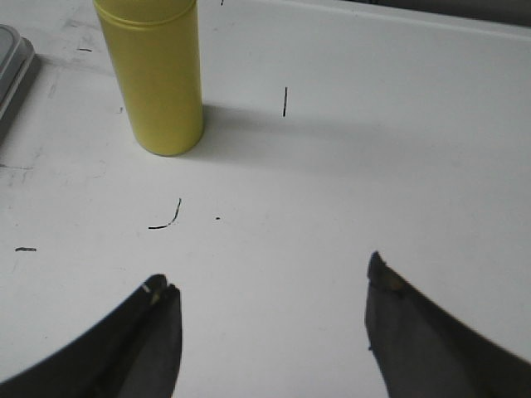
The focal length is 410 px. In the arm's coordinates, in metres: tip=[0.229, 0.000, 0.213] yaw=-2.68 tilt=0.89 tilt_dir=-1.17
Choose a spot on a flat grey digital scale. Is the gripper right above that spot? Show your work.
Flat grey digital scale: pixel (12, 70)
Going straight down, the gripper lands at: (250, 379)
Error right in the image ≈ -0.212 m
Error up in the image ≈ 0.242 m
Image right, in the arm's axes = (cos(yaw), sin(yaw)) = (cos(-2.68), sin(-2.68)) = (-0.895, -0.445)
Image up, in the arm's axes = (-sin(yaw), cos(yaw)) = (0.445, -0.895)
Move = error right × image right + error up × image up = -0.212 × (-0.895, -0.445) + 0.242 × (0.445, -0.895) = (0.297, -0.122) m
Target = tip + move = (0.229, 0.000) + (0.297, -0.122) = (0.526, -0.122) m
Length of the move = √(0.297² + (-0.122)²) = 0.321 m
Lined up (within 0.02 m)? 0.321 ≥ 0.02, so no
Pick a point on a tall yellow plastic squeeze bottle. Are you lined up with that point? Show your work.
Tall yellow plastic squeeze bottle: pixel (151, 74)
Going straight down, the gripper lands at: (250, 379)
Error right in the image ≈ -0.073 m
Error up in the image ≈ 0.177 m
Image right, in the arm's axes = (cos(yaw), sin(yaw)) = (cos(-2.68), sin(-2.68)) = (-0.895, -0.445)
Image up, in the arm's axes = (-sin(yaw), cos(yaw)) = (0.445, -0.895)
Move = error right × image right + error up × image up = -0.073 × (-0.895, -0.445) + 0.177 × (0.445, -0.895) = (0.144, -0.126) m
Target = tip + move = (0.229, 0.000) + (0.144, -0.126) = (0.373, -0.126) m
Length of the move = √(0.144² + (-0.126)²) = 0.191 m
Lined up (within 0.02 m)? 0.191 ≥ 0.02, so no
